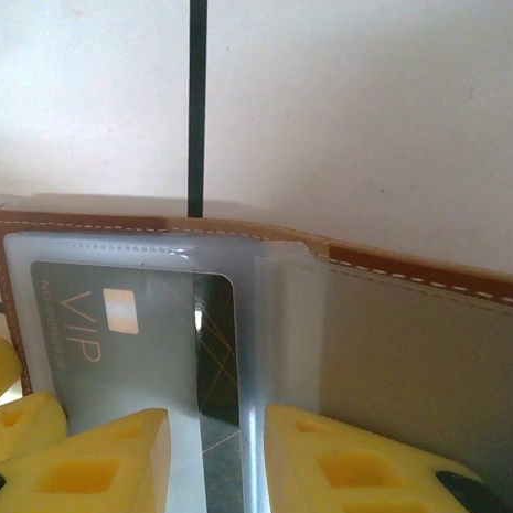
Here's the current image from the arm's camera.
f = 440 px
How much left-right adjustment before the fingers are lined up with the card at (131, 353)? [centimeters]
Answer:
2.1cm to the left
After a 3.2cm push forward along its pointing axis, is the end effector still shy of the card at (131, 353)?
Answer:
No
